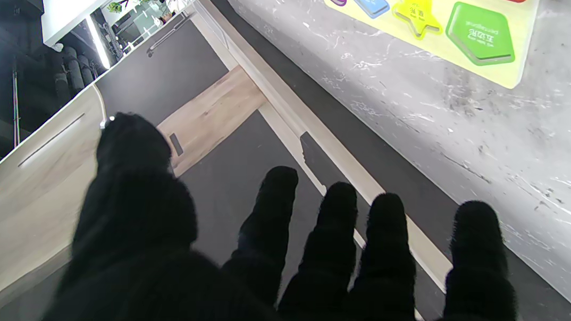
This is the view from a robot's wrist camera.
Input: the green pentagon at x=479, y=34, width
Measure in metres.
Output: 0.045 metres
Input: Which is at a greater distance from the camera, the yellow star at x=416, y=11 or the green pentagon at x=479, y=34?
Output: The yellow star
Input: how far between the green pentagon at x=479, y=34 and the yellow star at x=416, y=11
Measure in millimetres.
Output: 53 millimetres
